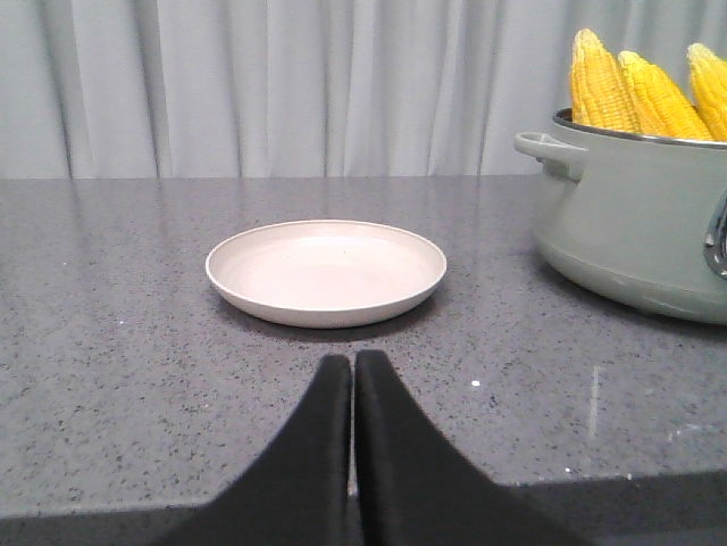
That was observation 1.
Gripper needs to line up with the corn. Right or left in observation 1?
right

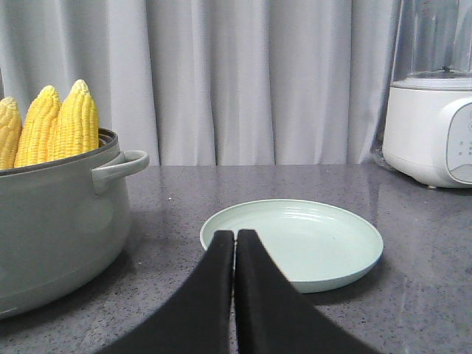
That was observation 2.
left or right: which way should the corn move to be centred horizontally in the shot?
right

